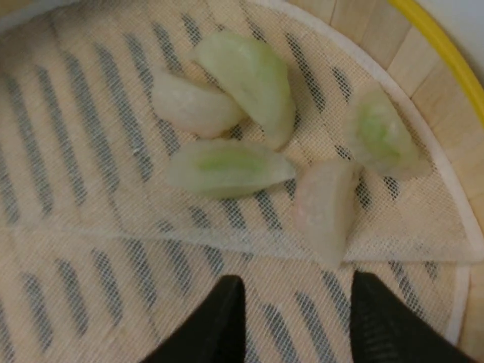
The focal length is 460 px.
the pinkish dumpling camera distance: 20.0 cm
max dimension of the pinkish dumpling: 4.6 cm
the pinkish dumpling width estimate: 2.8 cm
